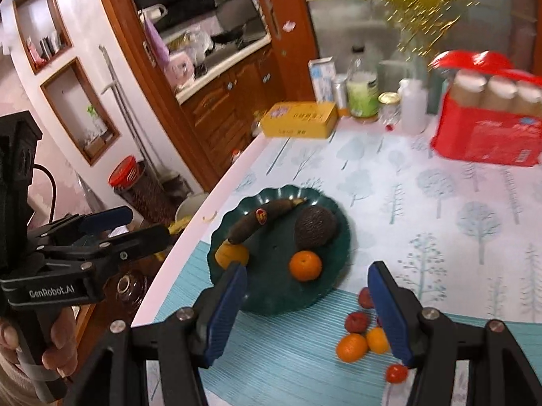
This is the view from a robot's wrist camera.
> Is the measured width of the avocado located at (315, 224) above 110 mm? Write 1 for yes and 0 for no.
0
> How far should the avocado located at (315, 224) move left/right, up/down and forward/back, in the camera's frame, to reach where the dark green scalloped plate located at (273, 291) is?
63 mm left, then 101 mm down, then 6 mm back
